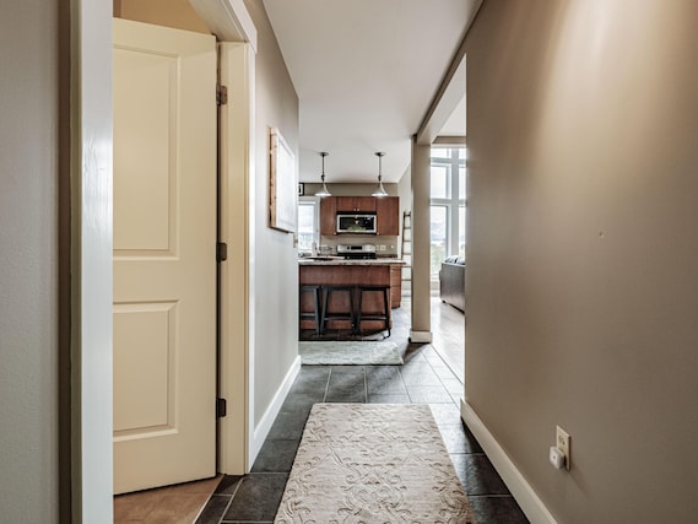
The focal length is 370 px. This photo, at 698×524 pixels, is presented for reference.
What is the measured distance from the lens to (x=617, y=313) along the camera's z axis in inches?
36.2

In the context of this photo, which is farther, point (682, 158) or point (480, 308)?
point (480, 308)

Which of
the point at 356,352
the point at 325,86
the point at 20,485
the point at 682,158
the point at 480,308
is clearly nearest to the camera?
the point at 20,485

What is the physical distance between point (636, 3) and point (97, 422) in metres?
1.52

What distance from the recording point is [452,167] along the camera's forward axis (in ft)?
28.8

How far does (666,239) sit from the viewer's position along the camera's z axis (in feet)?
2.54

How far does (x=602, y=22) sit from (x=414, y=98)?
2.39m

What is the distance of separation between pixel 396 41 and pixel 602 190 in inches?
74.0

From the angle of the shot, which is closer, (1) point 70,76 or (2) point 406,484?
(1) point 70,76

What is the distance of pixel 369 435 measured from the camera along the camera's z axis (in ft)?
6.63

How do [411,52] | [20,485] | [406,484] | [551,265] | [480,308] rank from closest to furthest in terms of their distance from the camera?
[20,485], [551,265], [406,484], [480,308], [411,52]

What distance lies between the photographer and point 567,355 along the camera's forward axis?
1.14 m

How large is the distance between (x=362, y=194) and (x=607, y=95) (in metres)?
7.09

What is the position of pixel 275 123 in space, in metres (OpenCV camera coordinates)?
(-0.47, -0.89, 2.37)

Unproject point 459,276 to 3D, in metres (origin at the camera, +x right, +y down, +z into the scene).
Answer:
(1.84, 0.24, 6.03)

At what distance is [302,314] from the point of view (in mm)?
4791

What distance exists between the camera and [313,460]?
1781mm

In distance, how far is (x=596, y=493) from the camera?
1.00 metres

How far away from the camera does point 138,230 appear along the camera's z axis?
1.59 meters

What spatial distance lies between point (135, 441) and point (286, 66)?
2511mm

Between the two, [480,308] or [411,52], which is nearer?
[480,308]

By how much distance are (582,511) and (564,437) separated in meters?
0.20

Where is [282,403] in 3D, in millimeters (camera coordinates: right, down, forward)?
(-439, 941, 2465)
